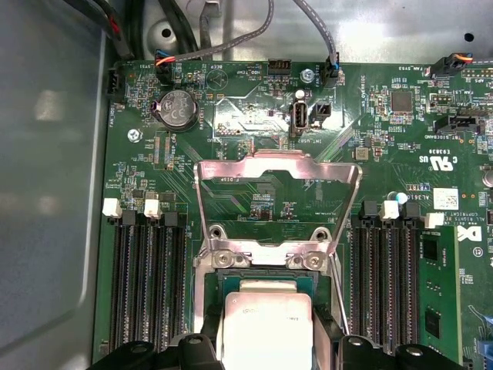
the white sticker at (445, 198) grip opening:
13mm
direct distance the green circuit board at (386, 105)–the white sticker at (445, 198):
59mm
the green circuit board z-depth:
166mm
